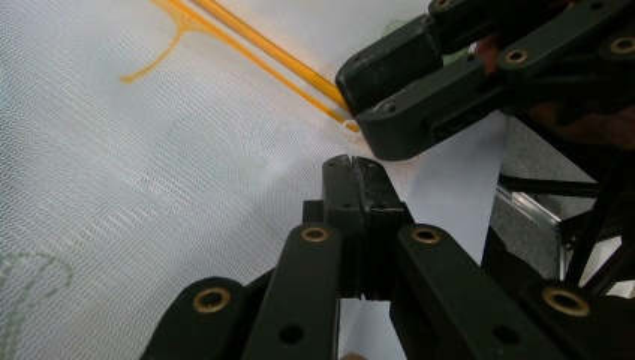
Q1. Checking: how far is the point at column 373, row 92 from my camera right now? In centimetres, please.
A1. 12.1 cm.

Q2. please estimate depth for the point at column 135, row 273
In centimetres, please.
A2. 7.9 cm.

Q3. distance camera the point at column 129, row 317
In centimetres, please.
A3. 7.5 cm.

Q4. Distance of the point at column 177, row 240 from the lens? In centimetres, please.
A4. 8.6 cm.

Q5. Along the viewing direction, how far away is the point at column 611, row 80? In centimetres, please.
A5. 8.7 cm.

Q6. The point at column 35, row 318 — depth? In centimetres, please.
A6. 6.9 cm.

